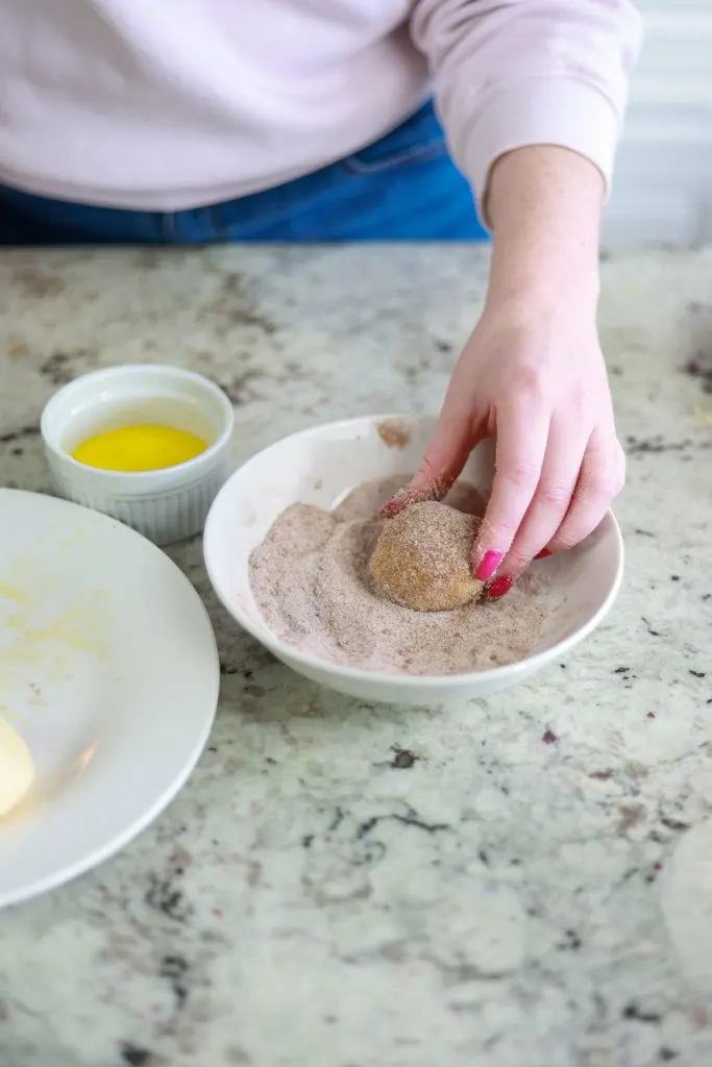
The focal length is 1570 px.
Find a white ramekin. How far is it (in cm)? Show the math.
Pixel: (134, 404)
Endpoints: (51, 400), (220, 486)
Apparent size = √((220 - 51)² + (486 - 400)²) = 190 px
Physical size ≈ 8.8 cm
Depth = focal length · physical size / apparent size = 1570 · 8.8 / 190 = 72.7 cm
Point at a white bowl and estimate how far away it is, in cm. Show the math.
Pixel: (325, 487)
Endpoints: (220, 493), (597, 621)
Apparent size = √((597 - 220)² + (621 - 493)²) = 398 px
Physical size ≈ 17.1 cm
Depth = focal length · physical size / apparent size = 1570 · 17.1 / 398 = 67.5 cm
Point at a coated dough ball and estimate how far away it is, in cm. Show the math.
Pixel: (427, 559)
Endpoints: (414, 611), (441, 503)
Apparent size = √((441 - 414)² + (611 - 503)²) = 111 px
Physical size ≈ 4.6 cm
Depth = focal length · physical size / apparent size = 1570 · 4.6 / 111 = 65.1 cm
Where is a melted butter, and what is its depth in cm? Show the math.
Pixel: (139, 448)
Endpoints: (72, 453), (205, 444)
Apparent size = √((205 - 72)² + (453 - 444)²) = 133 px
Physical size ≈ 6.3 cm
Depth = focal length · physical size / apparent size = 1570 · 6.3 / 133 = 74.4 cm
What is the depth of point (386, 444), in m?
0.73
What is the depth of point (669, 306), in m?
0.91
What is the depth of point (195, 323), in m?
0.89
